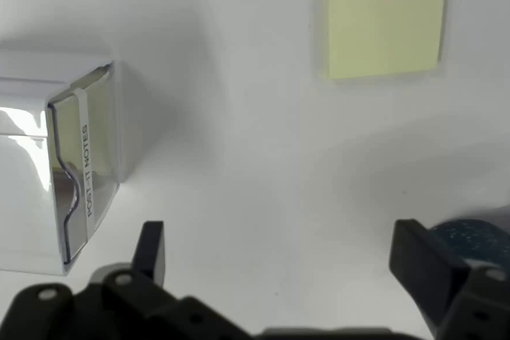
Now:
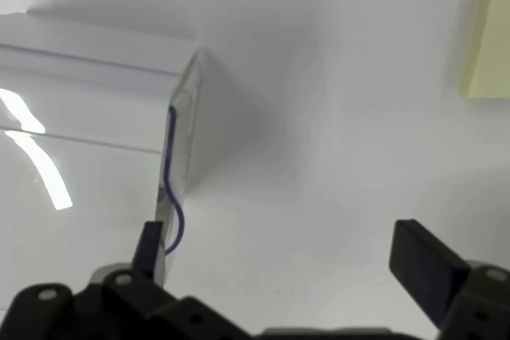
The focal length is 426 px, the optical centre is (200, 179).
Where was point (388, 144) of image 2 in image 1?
[279, 122]
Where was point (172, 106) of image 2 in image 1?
[50, 103]
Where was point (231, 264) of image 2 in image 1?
[173, 235]
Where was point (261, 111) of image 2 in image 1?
[173, 106]
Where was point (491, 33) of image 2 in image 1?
[335, 26]
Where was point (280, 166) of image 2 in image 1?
[197, 149]
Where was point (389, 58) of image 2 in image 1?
[264, 53]
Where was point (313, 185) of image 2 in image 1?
[226, 162]
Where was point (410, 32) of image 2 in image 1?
[276, 31]
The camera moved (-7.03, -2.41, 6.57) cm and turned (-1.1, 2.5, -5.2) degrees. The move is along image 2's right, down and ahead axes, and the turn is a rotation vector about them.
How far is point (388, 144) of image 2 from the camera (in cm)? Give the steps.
Same point in image 1: (279, 122)
Lens distortion: small
With the camera's turn undone = (279, 122) rotated by (1.1, -2.5, 5.2) degrees = (265, 121)
Parallax in x = 265 − 388 = -123 px
Pixels from centre = 265 − 200 = 65 px
Depth = (focal length × move right − pixels from centre × move ahead) ÷ parallax = (426 × (-7.03) − 65 × 6.57) ÷ (-123) = (-2994.78 − 427.05) ÷ (-123) = -3421.83 ÷ (-123) = 27.8 cm
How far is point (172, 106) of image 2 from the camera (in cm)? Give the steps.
Same point in image 1: (50, 103)
Lens distortion: small
With the camera's turn undone = (50, 103) rotated by (1.1, -2.5, 5.2) degrees = (36, 79)
Parallax in x = 36 − 172 = -136 px
Pixels from centre = 36 − 200 = -164 px
Depth = (focal length × move right − pixels from centre × move ahead) ÷ parallax = (426 × (-7.03) − (-164) × 6.57) ÷ (-136) = (-2994.78 − (-1077.48)) ÷ (-136) = -1917.3 ÷ (-136) = 14.1 cm
